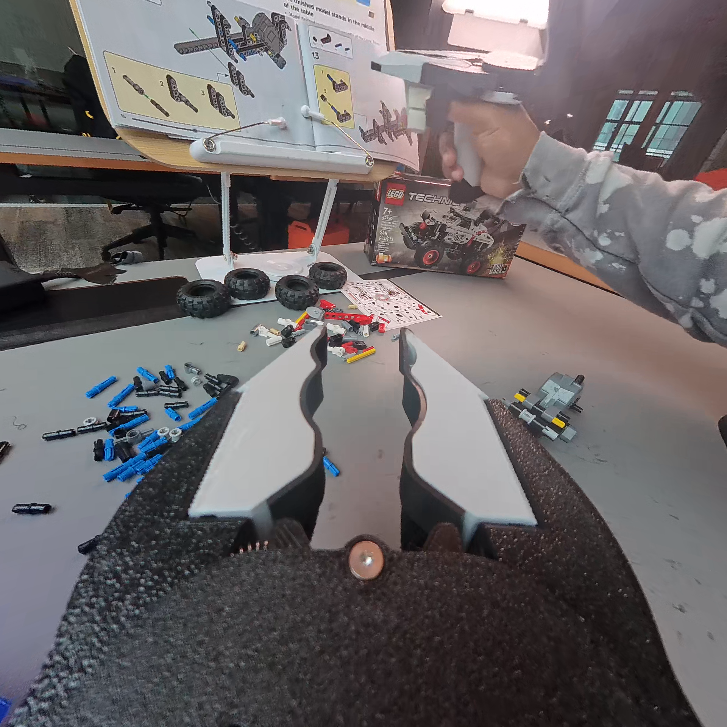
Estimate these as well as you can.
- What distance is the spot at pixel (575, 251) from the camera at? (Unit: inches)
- Roughly 12.8 in from the viewpoint.
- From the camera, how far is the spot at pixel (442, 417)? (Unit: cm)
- 8.6 cm from the camera.
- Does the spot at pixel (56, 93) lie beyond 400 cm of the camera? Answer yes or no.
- no
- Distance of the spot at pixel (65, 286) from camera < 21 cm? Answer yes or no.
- no
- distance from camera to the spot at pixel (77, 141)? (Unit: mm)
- 1369 mm, roughly.
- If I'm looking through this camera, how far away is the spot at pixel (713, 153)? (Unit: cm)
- The depth is 335.0 cm.
